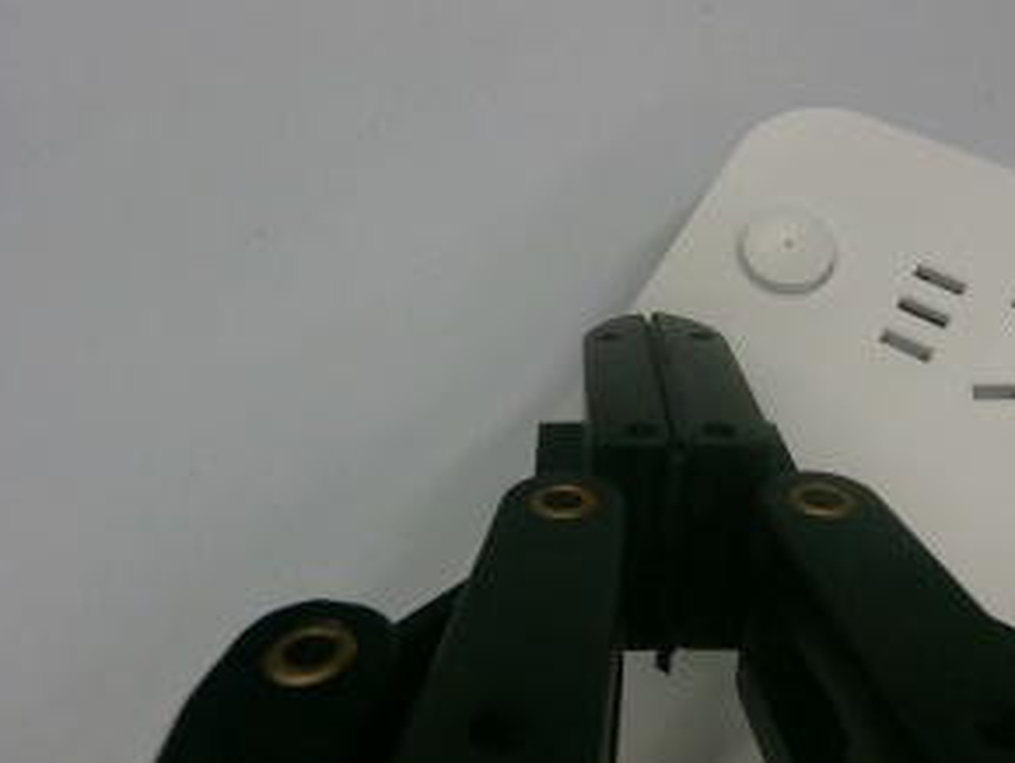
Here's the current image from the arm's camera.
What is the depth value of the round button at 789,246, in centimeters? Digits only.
12.3
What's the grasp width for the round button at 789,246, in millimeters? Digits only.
14
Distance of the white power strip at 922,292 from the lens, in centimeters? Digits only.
11.9
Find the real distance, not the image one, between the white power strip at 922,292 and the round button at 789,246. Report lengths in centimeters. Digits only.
2.2
